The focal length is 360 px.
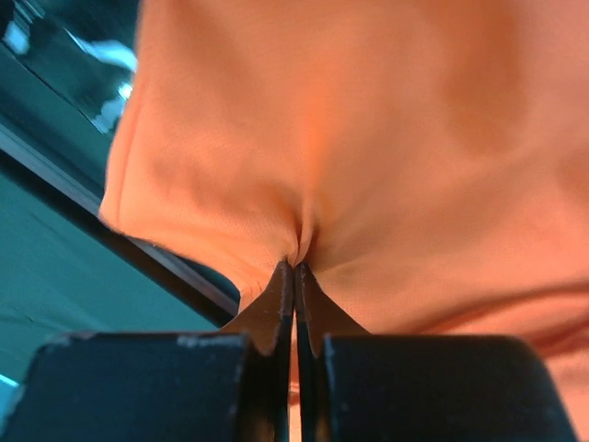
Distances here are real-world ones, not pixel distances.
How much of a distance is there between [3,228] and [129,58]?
97 millimetres

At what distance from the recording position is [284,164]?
12.6 centimetres

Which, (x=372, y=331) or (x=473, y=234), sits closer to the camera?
(x=473, y=234)

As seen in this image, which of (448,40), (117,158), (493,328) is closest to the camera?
(448,40)

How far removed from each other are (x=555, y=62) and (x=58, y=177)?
176mm

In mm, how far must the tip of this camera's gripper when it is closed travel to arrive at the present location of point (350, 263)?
23

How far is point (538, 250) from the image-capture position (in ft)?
0.46

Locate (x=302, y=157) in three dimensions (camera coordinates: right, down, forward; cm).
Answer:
(0.1, -2.3, 12.5)

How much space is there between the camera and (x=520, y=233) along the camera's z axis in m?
0.14

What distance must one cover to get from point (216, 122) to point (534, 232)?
0.12m

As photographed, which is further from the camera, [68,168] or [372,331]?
[372,331]

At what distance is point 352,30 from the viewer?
105mm

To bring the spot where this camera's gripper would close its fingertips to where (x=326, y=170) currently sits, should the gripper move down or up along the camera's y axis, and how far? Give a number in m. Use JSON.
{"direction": "up", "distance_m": 0.038}

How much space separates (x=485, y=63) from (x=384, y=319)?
105 mm

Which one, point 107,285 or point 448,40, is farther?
point 107,285

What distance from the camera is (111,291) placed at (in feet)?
0.54

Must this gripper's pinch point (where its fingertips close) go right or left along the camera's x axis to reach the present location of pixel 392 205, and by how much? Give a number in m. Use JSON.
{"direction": "right", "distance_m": 0.037}

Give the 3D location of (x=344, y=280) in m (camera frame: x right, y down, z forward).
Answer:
(0.019, 0.023, 0.152)

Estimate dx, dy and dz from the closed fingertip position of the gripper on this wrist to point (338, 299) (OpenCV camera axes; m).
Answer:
(0.019, 0.013, 0.007)

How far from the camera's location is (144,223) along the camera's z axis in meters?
0.14

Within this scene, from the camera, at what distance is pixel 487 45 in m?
0.11

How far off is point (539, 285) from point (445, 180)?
0.215 feet

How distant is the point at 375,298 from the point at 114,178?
0.11 m

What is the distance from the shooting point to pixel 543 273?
0.471 ft

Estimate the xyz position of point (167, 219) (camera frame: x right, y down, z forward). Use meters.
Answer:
(-0.049, -0.002, 0.134)

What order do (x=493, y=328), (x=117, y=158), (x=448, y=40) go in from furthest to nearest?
(x=493, y=328) > (x=117, y=158) > (x=448, y=40)

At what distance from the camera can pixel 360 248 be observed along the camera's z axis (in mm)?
143
